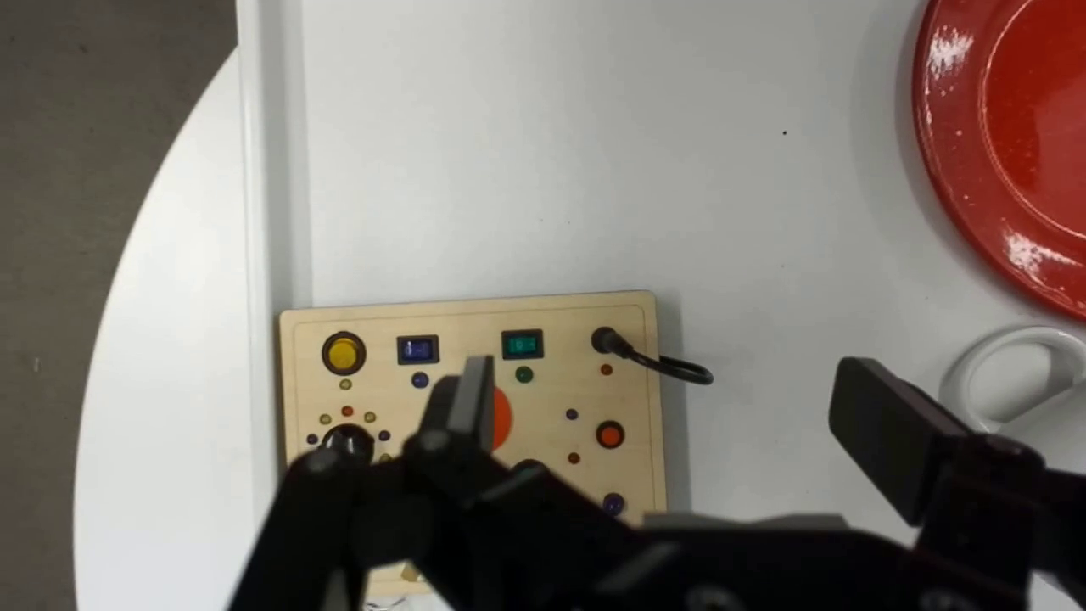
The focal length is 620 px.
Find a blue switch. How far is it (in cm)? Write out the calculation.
Position in the image: (417, 349)
Edges: (397, 351), (438, 348)
Apparent size = √((438 − 397)² + (351 − 348)²) = 41 px
Physical size ≈ 2.2 cm
Distance = focal length × physical size ÷ apparent size = 620 × 2.2 ÷ 41 = 33.3 cm
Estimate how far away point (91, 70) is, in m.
1.174
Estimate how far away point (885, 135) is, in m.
0.341
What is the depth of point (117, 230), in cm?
117.8
